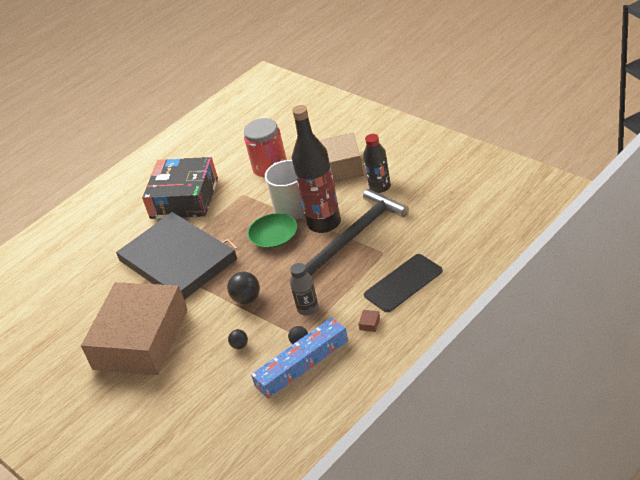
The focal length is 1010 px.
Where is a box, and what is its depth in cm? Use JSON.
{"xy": [135, 328], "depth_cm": 195.8}
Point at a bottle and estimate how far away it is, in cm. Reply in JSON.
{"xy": [303, 290], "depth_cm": 196.1}
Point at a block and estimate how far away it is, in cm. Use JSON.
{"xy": [369, 320], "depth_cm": 194.4}
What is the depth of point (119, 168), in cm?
249.5
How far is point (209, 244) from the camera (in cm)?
217.7
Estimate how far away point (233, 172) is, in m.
2.404
